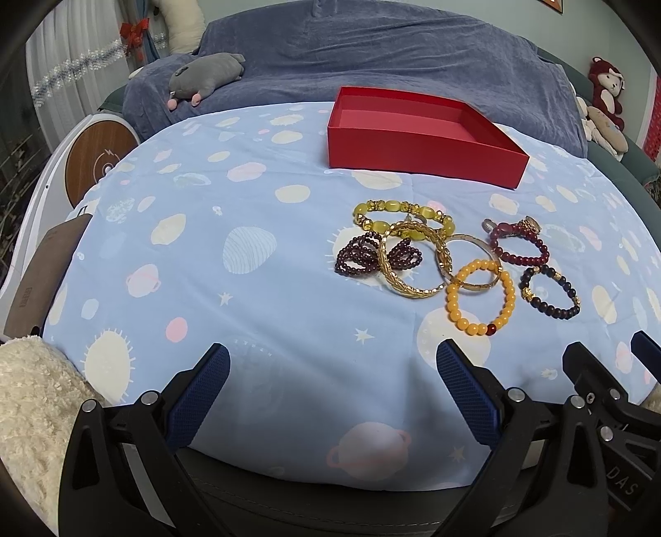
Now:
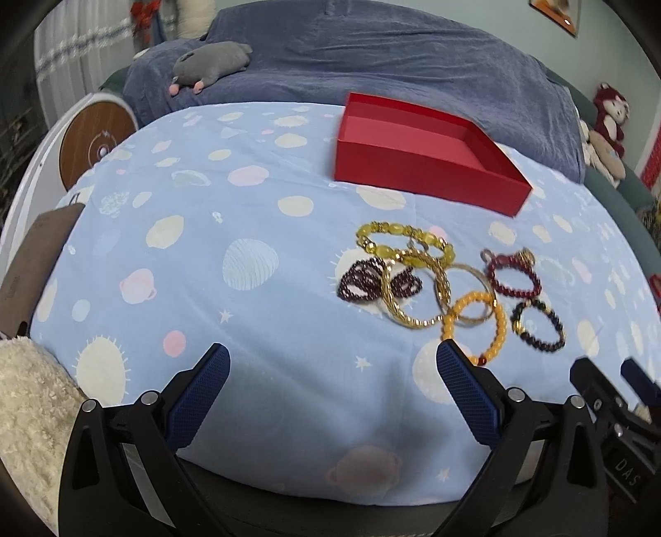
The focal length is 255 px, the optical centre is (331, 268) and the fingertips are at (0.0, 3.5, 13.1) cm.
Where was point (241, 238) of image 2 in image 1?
[239, 227]
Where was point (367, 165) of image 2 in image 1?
[361, 149]
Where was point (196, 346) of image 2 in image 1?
[197, 329]
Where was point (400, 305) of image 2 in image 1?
[399, 277]
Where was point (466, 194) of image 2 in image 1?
[464, 169]
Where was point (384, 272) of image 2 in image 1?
[380, 244]
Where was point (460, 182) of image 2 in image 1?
[456, 158]
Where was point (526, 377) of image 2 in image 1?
[541, 344]
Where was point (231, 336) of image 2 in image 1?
[231, 317]
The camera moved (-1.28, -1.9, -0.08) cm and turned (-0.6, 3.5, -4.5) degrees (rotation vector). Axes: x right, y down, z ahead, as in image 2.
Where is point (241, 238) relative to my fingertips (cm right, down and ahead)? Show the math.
Same point in image 1: (239, 227)
Lens distortion: small
With the camera's turn undone = (239, 227) rotated by (0.6, -3.5, 4.5) degrees = (225, 215)
Disparity in y = 215 - 238 = -23 px
Pixels from centre = 215 - 268 = -53 px
Depth = (focal length · move down - pixels from centre · move ahead) / disparity = (255 · (-1.9) - (-53) · (-0.08)) / (-23) = (-484.5 - 4.24) / (-23) = -488.74 / (-23) = 21.2 cm
Right of the camera ≈ -7.9 cm
Down from the camera ≈ -2.6 cm
From the fingertips = (right, down, depth) - fingertips = (-7.9, -2.6, 21.2) - (0.0, 3.5, 13.1) = (-7.9, -6.1, 8.1) cm
Between the fingers? no
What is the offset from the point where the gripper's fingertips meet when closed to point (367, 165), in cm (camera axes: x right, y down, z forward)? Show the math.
Same point in image 1: (361, 149)
Lens distortion: too large to triangulate
Estimated depth ≈ 24.4 cm
Right of the camera ≈ 3.7 cm
Down from the camera ≈ -10.6 cm
From the fingertips = (right, down, depth) - fingertips = (3.7, -10.6, 24.4) - (0.0, 3.5, 13.1) = (3.7, -14.1, 11.3) cm
Between the fingers? no
